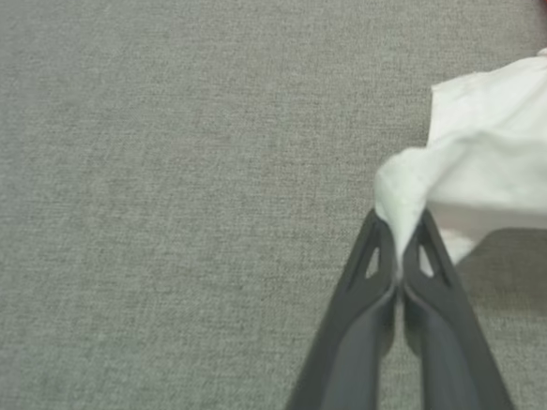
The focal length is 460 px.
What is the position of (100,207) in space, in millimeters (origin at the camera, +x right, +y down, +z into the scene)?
(-64, 1, 192)

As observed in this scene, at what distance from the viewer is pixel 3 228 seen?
0.644 ft

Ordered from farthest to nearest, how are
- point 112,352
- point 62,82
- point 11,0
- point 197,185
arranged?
1. point 11,0
2. point 62,82
3. point 197,185
4. point 112,352

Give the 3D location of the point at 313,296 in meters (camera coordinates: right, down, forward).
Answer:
(0.014, 0.031, 0.155)

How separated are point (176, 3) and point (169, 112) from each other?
0.089 meters

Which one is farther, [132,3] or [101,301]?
[132,3]

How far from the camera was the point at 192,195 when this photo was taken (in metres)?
0.187

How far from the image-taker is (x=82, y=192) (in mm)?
199

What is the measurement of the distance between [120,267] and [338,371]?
126 millimetres

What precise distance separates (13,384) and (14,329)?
0.018m

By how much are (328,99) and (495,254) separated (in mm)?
99

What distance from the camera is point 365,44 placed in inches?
8.65

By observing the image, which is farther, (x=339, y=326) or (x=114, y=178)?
(x=114, y=178)

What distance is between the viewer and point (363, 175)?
17.6 cm

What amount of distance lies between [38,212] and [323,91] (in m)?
0.123

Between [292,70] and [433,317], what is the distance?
16.9 cm

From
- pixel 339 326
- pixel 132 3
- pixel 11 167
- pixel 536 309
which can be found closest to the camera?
pixel 339 326

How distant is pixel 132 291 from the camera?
6.70 inches

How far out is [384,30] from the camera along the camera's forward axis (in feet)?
0.734

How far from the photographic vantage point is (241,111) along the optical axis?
0.680 feet

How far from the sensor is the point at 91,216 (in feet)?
0.627

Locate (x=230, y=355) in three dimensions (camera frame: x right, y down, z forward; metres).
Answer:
(-0.013, 0.047, 0.151)

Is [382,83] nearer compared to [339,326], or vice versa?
[339,326]
